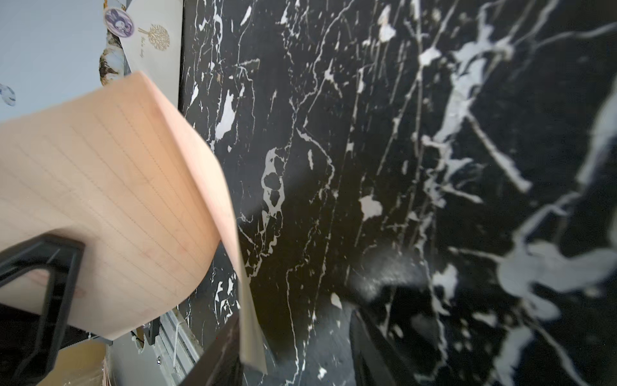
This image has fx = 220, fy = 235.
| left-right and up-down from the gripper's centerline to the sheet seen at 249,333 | 0.023 m left; 0.006 m down |
